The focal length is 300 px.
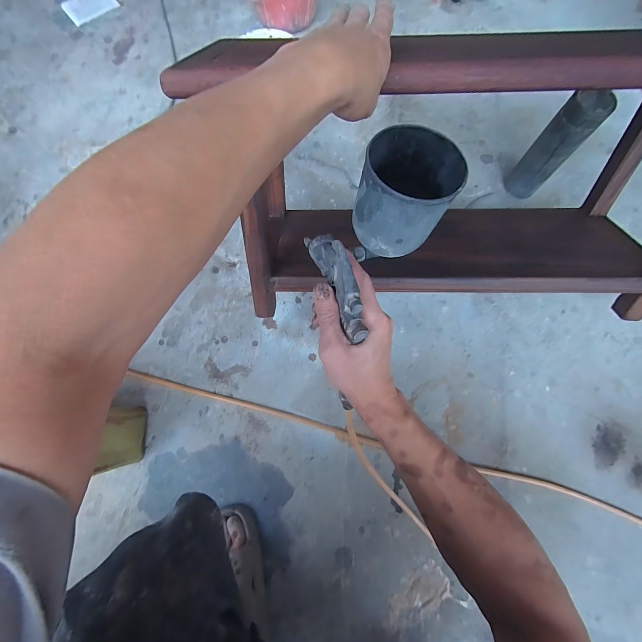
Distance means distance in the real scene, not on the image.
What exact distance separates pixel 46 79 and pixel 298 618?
4.409 feet

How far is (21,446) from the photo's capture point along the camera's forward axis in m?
0.116

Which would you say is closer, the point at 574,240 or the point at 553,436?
the point at 574,240

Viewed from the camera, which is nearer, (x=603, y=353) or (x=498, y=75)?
(x=498, y=75)

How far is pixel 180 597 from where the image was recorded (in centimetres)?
20.5

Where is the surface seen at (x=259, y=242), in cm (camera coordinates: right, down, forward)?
(-8.6, -10.9, 42.3)

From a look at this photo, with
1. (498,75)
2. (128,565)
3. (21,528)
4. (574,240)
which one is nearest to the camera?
(21,528)

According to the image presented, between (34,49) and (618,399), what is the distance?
63.34 inches

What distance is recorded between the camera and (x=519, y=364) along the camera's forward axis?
1.971ft

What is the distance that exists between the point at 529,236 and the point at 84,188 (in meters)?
0.616

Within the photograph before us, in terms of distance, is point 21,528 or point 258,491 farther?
point 258,491

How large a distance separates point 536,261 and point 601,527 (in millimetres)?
478

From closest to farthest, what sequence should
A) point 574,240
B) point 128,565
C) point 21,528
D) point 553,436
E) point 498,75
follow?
point 21,528 → point 128,565 → point 498,75 → point 574,240 → point 553,436

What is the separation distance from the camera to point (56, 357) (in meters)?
0.129

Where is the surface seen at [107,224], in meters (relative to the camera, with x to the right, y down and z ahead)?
(-0.093, -0.042, 0.133)

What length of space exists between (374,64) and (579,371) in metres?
0.661

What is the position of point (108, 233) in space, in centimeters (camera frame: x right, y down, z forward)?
(-9.3, -3.8, 13.3)

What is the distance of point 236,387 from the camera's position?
0.613 meters

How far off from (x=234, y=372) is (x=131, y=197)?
20.27 inches

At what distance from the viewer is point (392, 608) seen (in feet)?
1.686

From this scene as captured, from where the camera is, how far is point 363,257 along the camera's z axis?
0.332 m

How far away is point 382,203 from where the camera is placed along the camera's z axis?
0.236 metres

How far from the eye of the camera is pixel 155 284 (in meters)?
0.154
